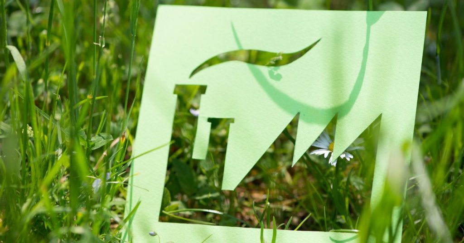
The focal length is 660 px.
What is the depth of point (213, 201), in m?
0.28
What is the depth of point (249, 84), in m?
0.28
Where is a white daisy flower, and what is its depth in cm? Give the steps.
Position in the image: (329, 148)
Edge pixels: (312, 143), (364, 148)
Span in pixels = √((364 − 312)² + (148 − 143)²) = 52 px
Actual span ≈ 2.1 cm
Distance from the camera = focal length × actual span ÷ span in pixels = 660 × 2.1 ÷ 52 = 26.7 cm
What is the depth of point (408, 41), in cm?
26.7
